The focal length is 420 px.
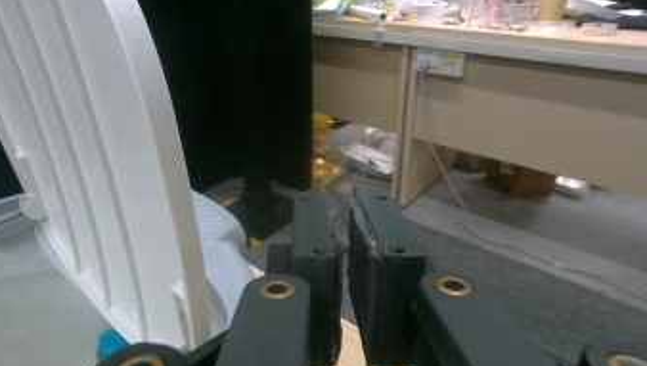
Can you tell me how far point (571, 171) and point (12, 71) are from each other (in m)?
1.467

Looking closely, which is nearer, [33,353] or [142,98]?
[142,98]

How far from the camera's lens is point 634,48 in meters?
1.107

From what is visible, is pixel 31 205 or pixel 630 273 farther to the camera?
pixel 630 273

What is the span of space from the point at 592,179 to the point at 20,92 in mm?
1471

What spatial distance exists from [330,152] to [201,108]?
0.933 metres

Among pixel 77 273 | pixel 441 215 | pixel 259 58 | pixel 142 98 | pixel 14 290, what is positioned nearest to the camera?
pixel 142 98

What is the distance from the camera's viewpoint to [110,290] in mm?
173

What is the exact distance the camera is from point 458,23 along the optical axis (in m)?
1.398

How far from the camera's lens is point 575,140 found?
4.188 ft

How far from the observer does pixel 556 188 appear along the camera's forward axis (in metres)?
1.847

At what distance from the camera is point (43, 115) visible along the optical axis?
0.487 ft

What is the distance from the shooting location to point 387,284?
0.254 feet

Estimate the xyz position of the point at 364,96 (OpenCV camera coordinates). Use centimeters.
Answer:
(15.9, -33.8, 165.4)

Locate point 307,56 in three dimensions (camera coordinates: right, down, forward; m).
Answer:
(-0.053, -0.397, 1.317)

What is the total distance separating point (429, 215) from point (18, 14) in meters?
1.708

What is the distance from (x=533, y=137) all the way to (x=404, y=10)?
0.608 metres

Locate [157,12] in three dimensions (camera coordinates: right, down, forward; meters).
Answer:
(-0.428, -0.440, 1.058)

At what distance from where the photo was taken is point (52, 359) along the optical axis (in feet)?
0.799

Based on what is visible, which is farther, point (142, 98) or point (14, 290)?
point (14, 290)

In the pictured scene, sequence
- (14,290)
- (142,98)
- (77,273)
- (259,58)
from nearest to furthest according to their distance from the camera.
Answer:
1. (142,98)
2. (77,273)
3. (14,290)
4. (259,58)

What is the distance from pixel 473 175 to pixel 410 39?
0.824 meters

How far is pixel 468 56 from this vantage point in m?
1.350
